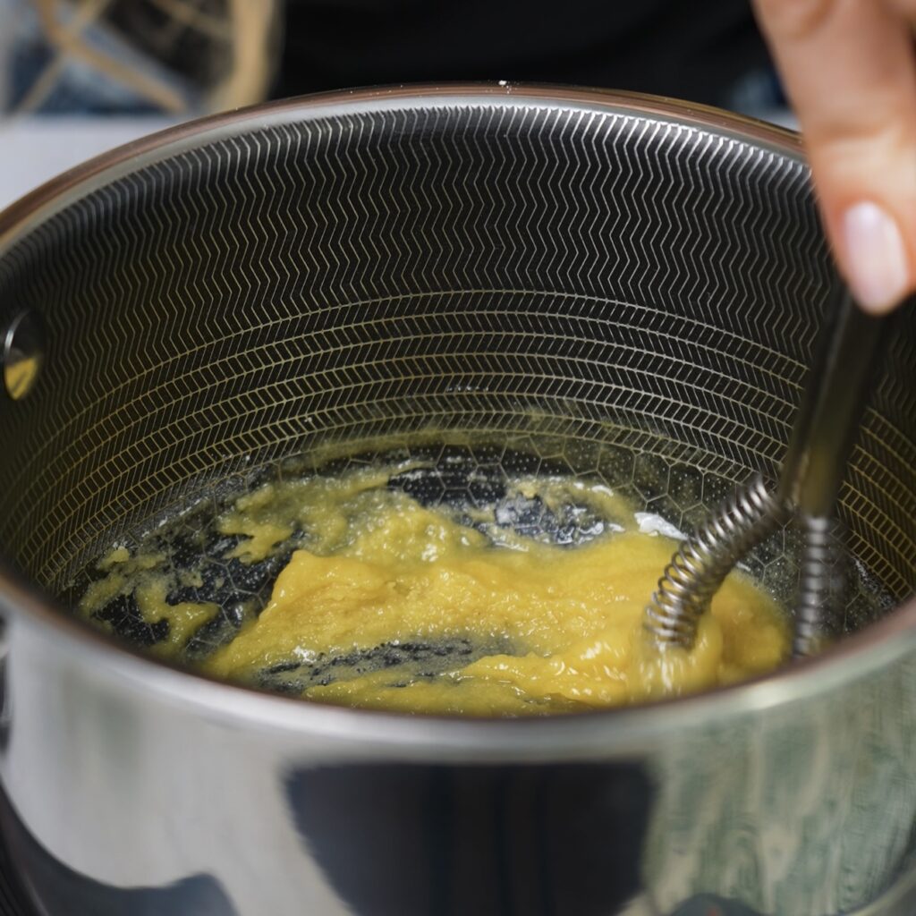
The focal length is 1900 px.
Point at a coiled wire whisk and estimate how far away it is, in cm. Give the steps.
Location: (790, 496)
Endpoints: (688, 648), (883, 320)
Span in pixels = √((883 - 688)² + (648 - 320)²) = 382 px
True span ≈ 7.6 cm
Distance = focal length · true span / span in pixels = 1900 · 7.6 / 382 = 37.8 cm
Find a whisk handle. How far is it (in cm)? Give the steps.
Location: (832, 408)
Endpoints: (802, 512), (857, 307)
Span in pixels = √((857 - 802)² + (512 - 307)²) = 212 px
True span ≈ 4.0 cm
Distance = focal length · true span / span in pixels = 1900 · 4.0 / 212 = 35.8 cm
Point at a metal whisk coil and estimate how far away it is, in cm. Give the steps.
Location: (710, 561)
Endpoints: (653, 634), (765, 484)
Span in pixels = √((765 - 653)² + (634 - 484)²) = 187 px
True span ≈ 4.0 cm
Distance = focal length · true span / span in pixels = 1900 · 4.0 / 187 = 40.6 cm
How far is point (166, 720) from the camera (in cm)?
31.4
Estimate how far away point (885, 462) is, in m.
0.453
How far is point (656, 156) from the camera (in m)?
0.458
